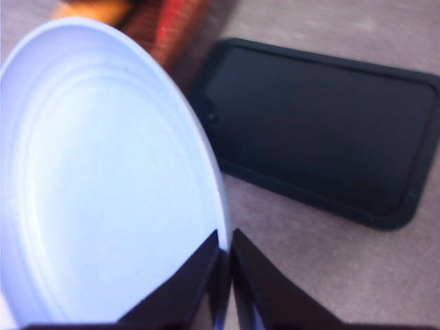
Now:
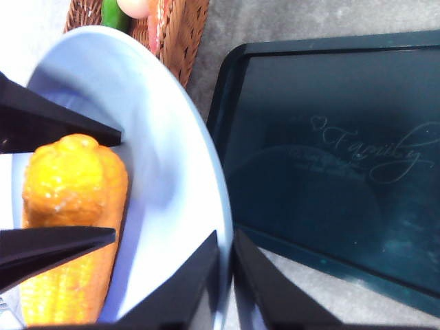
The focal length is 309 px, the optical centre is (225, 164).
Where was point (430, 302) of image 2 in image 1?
[316, 199]
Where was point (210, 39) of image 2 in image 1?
[203, 29]
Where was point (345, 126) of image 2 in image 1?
[287, 102]
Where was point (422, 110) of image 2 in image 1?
[330, 100]
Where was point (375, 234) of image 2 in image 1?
[292, 164]
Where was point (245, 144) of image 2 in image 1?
[218, 102]
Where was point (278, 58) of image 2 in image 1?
[252, 53]
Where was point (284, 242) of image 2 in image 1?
[235, 165]
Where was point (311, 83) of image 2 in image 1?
[271, 73]
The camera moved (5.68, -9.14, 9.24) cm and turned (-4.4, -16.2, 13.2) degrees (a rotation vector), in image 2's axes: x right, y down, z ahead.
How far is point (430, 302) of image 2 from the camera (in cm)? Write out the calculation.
Same point in image 1: (316, 199)
Lens distortion: small
Corrected for the turn = (316, 199) rotated by (4.4, 16.2, -13.2) degrees = (425, 143)
Shift in y = 143 - 302 = -159 px
Pixels from centre = 143 - 164 = -21 px
Depth = (focal length * move down - pixels from centre * move ahead) / shift = (309 * (-9.14) - (-21) * 9.24) / (-159) = (-2824.26 - (-194.04)) / (-159) = -2630.22 / (-159) = 16.5 cm
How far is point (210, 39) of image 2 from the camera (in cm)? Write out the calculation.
Same point in image 1: (203, 29)
Lens distortion: small
Corrected for the turn = (203, 29) rotated by (4.4, 16.2, -13.2) degrees = (257, -2)
Shift in x = 257 - 210 = 47 px
Pixels from centre = 257 - 225 = 32 px
Depth = (focal length * move right - pixels from centre * move ahead) / shift = (309 * 5.68 - 32 * 9.24) / 47 = (1755.12 - 295.68) / 47 = 1459.44 / 47 = 31.1 cm
